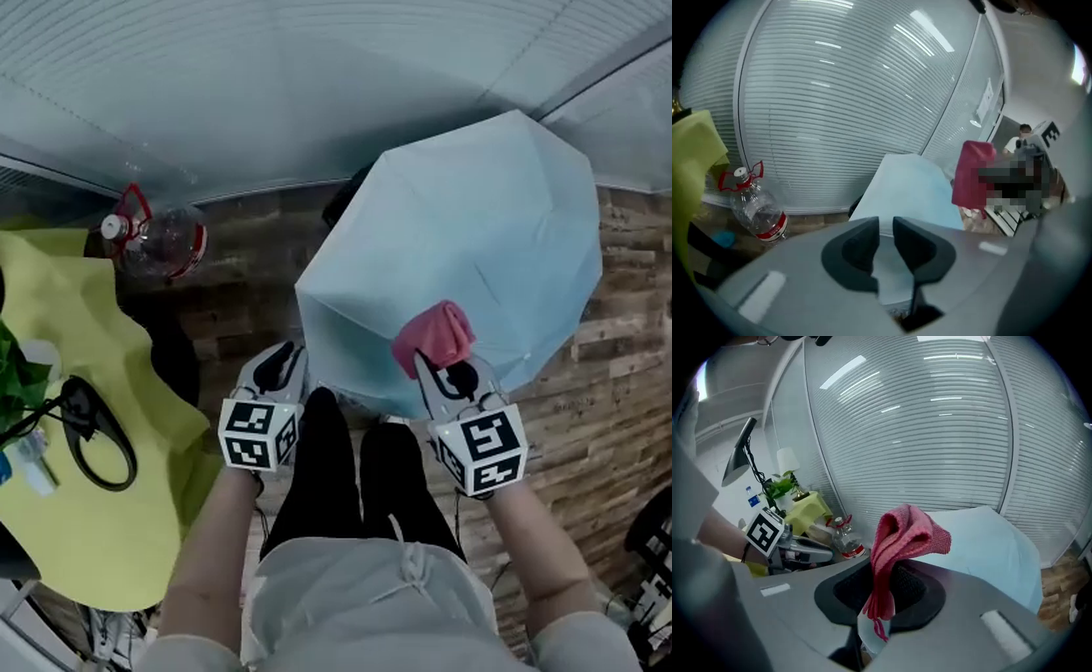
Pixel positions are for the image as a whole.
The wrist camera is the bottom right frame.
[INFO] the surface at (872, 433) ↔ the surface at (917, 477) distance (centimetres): 31.9
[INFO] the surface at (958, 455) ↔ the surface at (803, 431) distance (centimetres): 107.4
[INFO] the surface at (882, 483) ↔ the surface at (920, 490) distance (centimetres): 21.6
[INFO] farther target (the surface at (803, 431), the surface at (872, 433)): surface at (803, 431)
